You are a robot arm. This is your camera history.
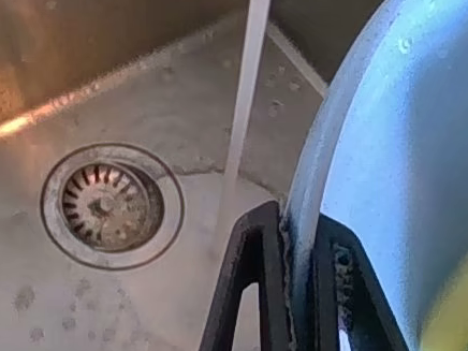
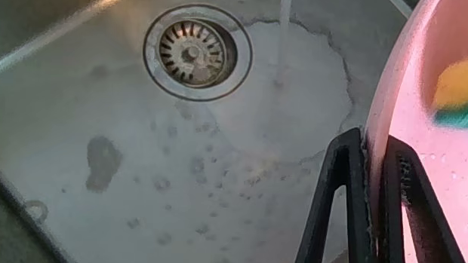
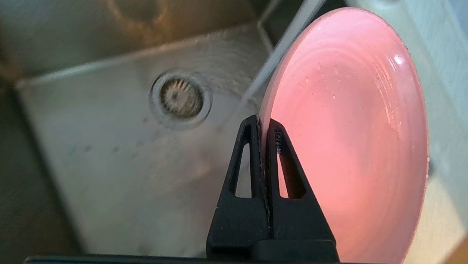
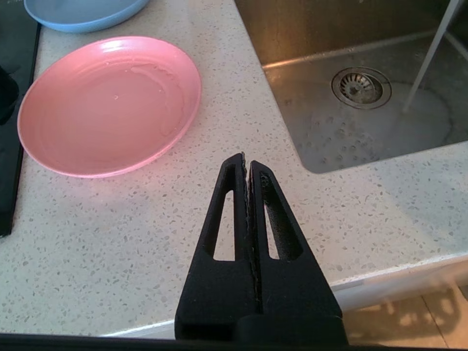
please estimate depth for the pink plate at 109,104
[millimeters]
Approx. 367 mm.
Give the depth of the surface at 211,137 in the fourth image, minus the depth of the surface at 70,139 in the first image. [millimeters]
-275 mm.
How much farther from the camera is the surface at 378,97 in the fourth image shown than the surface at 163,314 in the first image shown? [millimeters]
88 mm.
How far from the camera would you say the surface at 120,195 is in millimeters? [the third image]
Approx. 405 mm.
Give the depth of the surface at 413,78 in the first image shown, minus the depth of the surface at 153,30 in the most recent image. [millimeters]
-262 mm.
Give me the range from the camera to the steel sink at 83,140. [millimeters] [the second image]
Approx. 536 mm.
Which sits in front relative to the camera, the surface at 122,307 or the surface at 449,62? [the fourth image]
The surface at 122,307.
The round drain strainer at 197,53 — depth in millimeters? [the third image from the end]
Approx. 574 mm.
